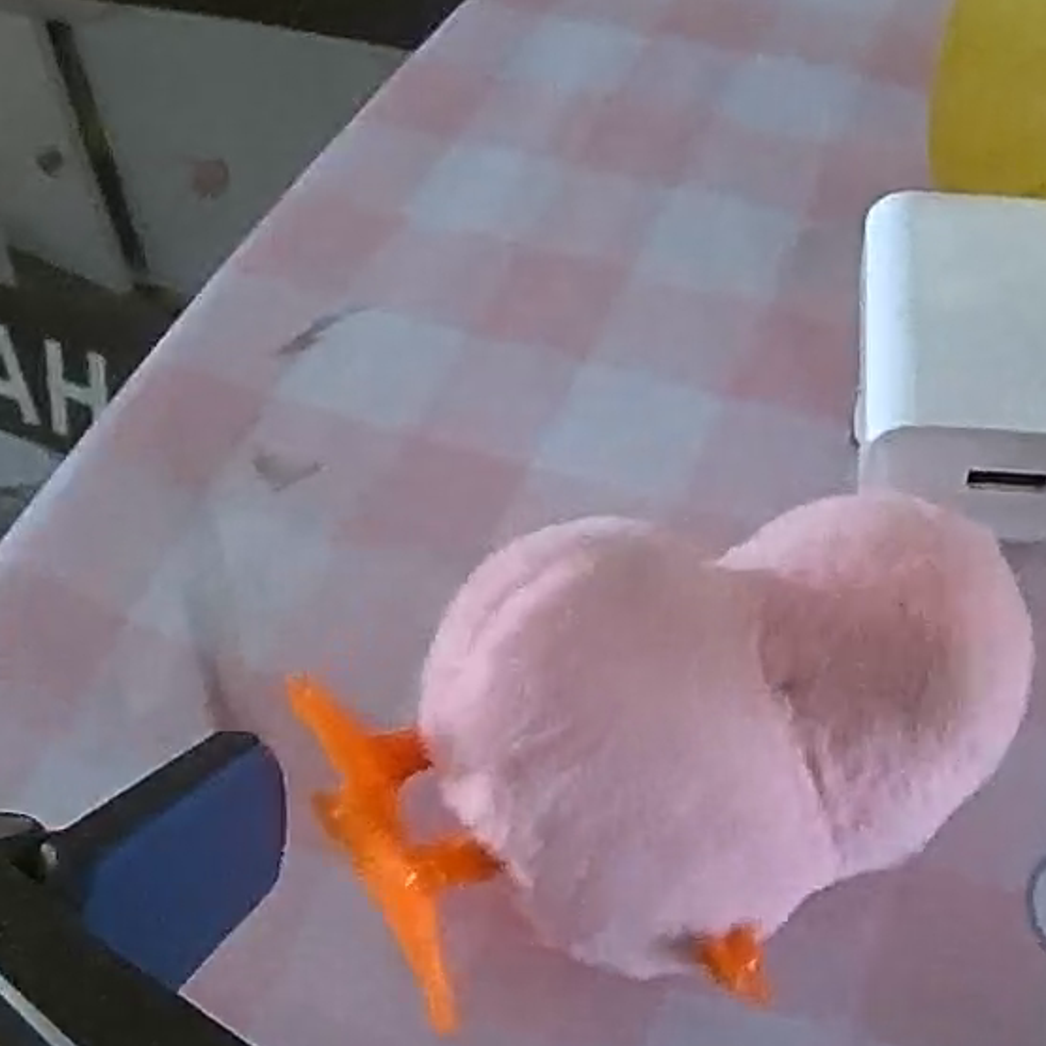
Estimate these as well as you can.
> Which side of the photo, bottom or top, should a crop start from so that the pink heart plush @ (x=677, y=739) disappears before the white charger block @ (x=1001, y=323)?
bottom
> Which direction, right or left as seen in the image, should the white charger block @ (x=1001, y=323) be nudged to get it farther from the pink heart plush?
right
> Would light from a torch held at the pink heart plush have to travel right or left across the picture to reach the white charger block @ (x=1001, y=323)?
right
